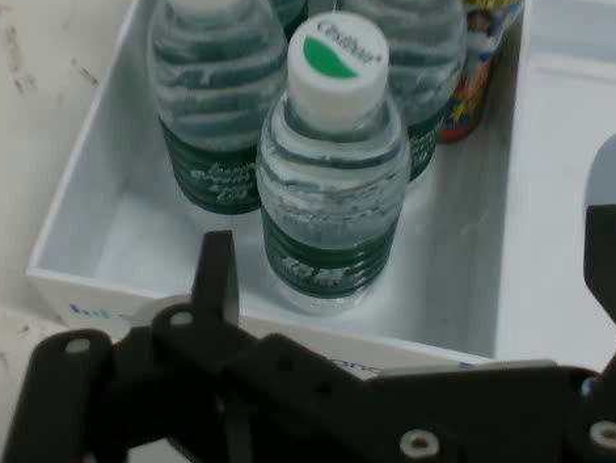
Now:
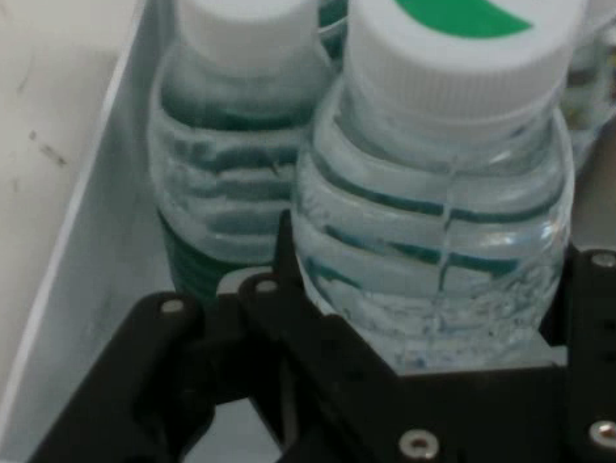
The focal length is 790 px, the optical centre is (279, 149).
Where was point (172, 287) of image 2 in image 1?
[177, 176]
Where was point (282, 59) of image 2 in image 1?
[224, 4]
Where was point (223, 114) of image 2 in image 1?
[191, 40]
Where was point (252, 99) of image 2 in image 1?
[208, 30]
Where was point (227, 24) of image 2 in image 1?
out of view
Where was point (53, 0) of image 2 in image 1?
out of view
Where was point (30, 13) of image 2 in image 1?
out of view
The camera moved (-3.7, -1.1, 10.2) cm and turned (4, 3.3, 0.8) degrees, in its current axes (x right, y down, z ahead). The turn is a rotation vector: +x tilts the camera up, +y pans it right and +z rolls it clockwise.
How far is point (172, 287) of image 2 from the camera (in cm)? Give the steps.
Same point in image 1: (177, 176)
Lens distortion: small
With the camera's turn undone = (177, 176) rotated by (-4, -3.3, -0.8) degrees = (130, 234)
Shift in y = 234 − 287 = -53 px
Pixels from centre = 234 − 149 = 85 px
Depth = (focal length × move down − pixels from centre × move ahead) ÷ shift = (790 × (-1.1) − 85 × 10.2) ÷ (-53) = (-869 − 867) ÷ (-53) = -1736 ÷ (-53) = 32.8 cm
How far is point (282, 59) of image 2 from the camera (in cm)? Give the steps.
Same point in image 1: (224, 4)
Lens distortion: small
With the camera's turn undone = (224, 4) rotated by (-4, -3.3, -0.8) degrees = (177, 61)
Shift in x = 177 − 282 = -105 px
Pixels from centre = 177 − 279 = -102 px
Depth = (focal length × move right − pixels from centre × move ahead) ÷ shift = (790 × (-3.7) − (-102) × 10.2) ÷ (-105) = (-2923 − (-1040.4)) ÷ (-105) = -1882.6 ÷ (-105) = 17.9 cm
